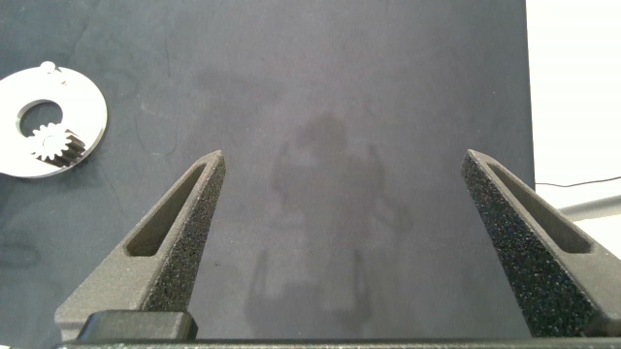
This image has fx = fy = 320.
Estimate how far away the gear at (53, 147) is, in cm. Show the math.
Actual size ≈ 3.9 cm
Edges: (45, 161), (66, 129)
Size in pixels = sqrt((66 - 45)^2 + (161 - 129)^2) = 38 px
Distance from the camera = focal length * actual size / size in pixels = 320 * 3.9 / 38 = 32.8 cm
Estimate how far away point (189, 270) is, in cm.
9.0
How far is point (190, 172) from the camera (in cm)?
10.9
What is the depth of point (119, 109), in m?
0.375
